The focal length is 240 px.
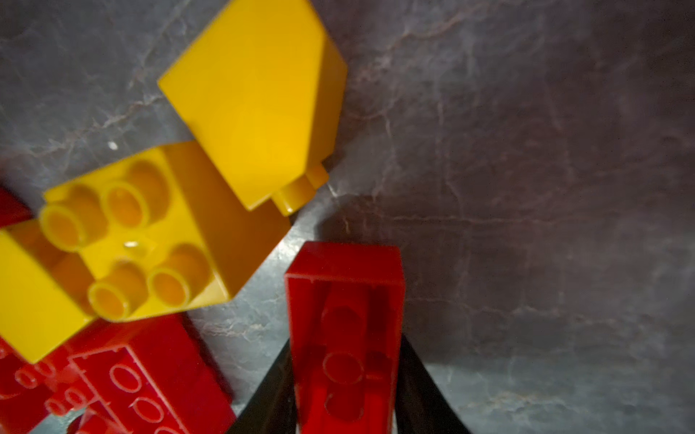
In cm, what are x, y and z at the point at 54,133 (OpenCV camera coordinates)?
(-10.7, -2.7, 9.0)

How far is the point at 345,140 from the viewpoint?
7.5 centimetres

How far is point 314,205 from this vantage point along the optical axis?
8.4 centimetres

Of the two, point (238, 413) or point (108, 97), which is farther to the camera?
point (238, 413)

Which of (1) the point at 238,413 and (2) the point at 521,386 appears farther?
(1) the point at 238,413

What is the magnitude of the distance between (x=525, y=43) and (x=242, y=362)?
14.8 centimetres

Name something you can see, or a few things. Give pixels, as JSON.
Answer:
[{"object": "red lego", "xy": [344, 286]}]

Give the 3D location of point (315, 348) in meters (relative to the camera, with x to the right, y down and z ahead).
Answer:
(-0.009, 0.041, 0.077)

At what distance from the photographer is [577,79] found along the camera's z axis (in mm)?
62

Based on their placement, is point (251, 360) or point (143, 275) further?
point (251, 360)

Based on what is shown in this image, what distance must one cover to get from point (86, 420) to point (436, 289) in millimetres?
164

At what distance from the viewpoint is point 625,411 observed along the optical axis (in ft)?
0.297

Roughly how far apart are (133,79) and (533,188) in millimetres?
129

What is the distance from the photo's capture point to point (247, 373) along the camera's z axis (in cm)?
11.3

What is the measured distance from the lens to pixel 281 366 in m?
0.075

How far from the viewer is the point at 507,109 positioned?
0.219ft

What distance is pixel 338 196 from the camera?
81mm

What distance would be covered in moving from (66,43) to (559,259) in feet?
0.561
